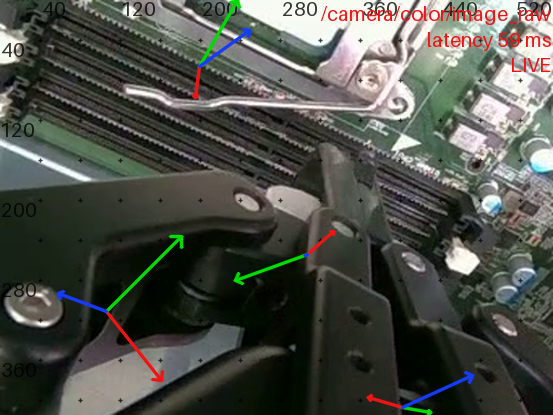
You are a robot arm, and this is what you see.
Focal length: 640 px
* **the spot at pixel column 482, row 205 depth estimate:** 7.8 inches
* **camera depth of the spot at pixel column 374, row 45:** 7.0 inches
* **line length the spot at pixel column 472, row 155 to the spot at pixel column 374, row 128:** 1.3 inches
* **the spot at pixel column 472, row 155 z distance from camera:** 7.8 inches
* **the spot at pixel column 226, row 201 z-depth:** 4.3 inches
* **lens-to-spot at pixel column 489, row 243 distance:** 7.6 inches
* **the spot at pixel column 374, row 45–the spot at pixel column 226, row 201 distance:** 3.5 inches
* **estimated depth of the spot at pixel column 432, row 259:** 8.2 inches
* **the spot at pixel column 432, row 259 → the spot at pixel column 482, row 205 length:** 1.0 inches
